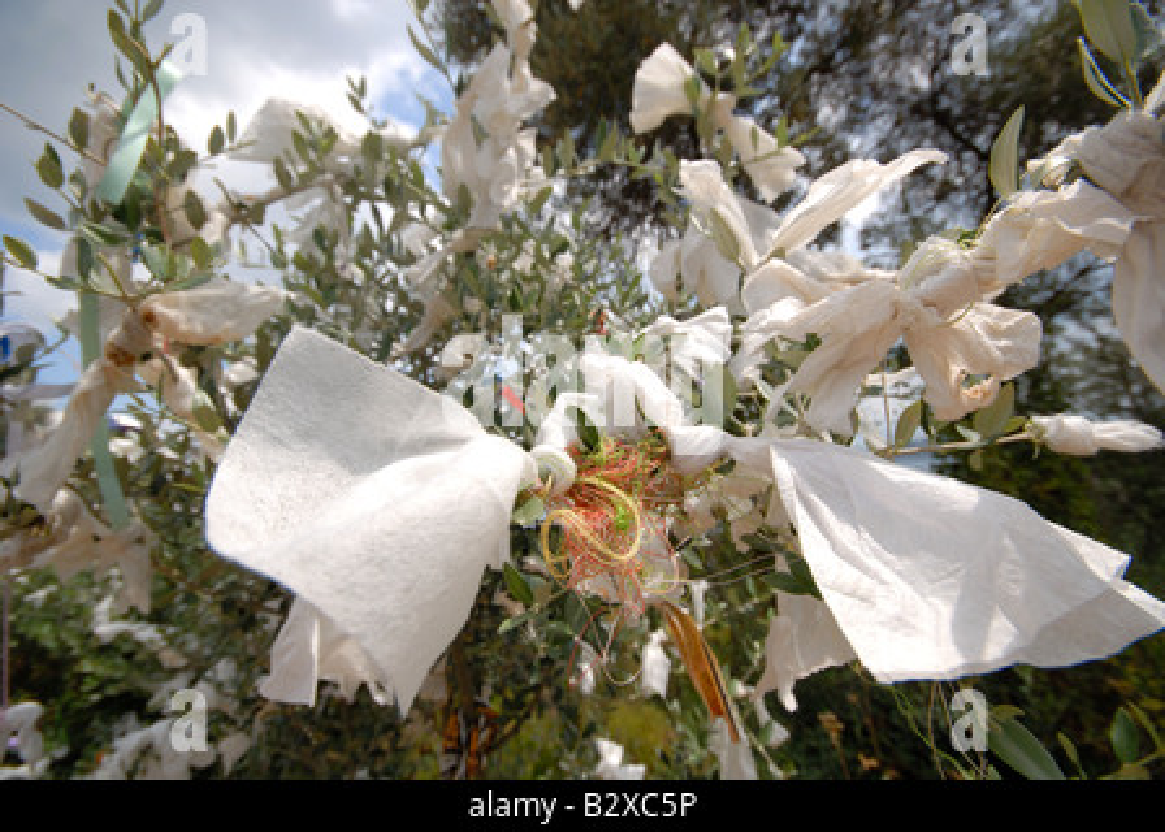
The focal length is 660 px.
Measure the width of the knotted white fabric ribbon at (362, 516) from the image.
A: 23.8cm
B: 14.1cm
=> B
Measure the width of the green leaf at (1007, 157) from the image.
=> 1.2cm
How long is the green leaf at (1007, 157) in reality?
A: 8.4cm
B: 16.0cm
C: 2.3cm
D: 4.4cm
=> D
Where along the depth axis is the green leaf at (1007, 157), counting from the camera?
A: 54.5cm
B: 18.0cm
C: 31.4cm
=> C
